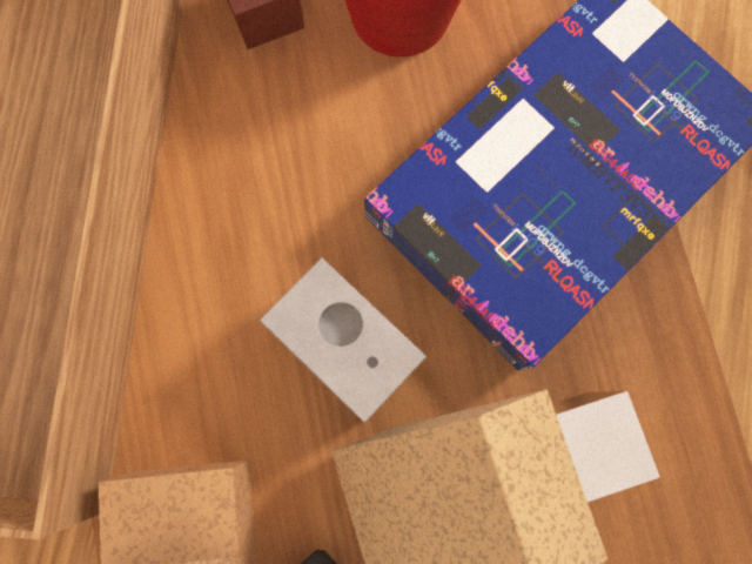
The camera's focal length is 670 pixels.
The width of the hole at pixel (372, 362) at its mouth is 0.6cm.
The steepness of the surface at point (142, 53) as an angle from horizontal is 90 degrees.
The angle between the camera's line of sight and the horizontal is 80 degrees.
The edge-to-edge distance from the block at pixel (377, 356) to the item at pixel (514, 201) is 3.7cm.
